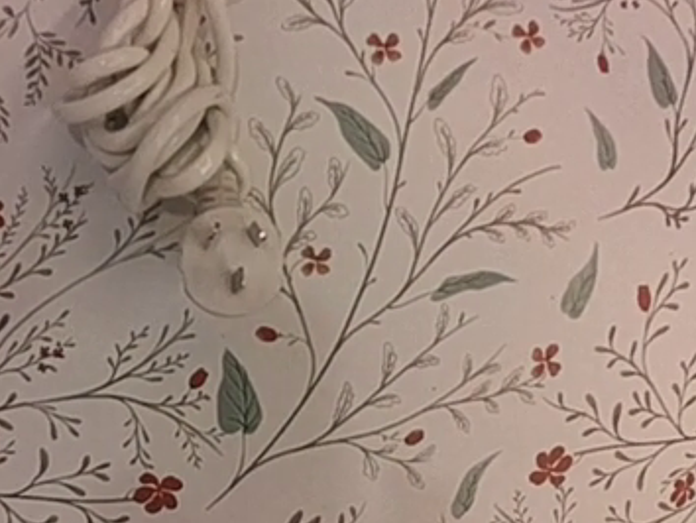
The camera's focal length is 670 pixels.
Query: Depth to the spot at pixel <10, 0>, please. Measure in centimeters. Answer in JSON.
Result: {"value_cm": 23.0}
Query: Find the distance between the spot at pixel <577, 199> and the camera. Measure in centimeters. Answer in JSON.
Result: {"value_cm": 26.7}
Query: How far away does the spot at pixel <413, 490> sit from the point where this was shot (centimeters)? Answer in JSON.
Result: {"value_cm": 26.0}
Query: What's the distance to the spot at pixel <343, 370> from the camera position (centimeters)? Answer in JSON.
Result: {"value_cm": 25.4}
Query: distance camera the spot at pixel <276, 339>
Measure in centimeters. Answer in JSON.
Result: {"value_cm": 24.9}
